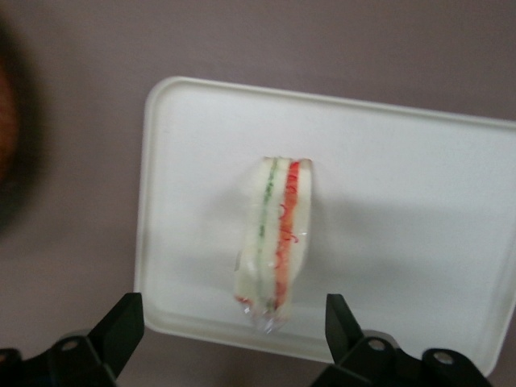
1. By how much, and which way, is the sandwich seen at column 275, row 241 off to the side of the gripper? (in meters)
right: 0.025 m
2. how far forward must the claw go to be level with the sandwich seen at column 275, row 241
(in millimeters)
98 mm
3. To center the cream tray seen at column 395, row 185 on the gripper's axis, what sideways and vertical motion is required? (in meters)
right: 0.142 m / up: 0.041 m
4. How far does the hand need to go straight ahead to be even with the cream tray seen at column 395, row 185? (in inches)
5.6 in
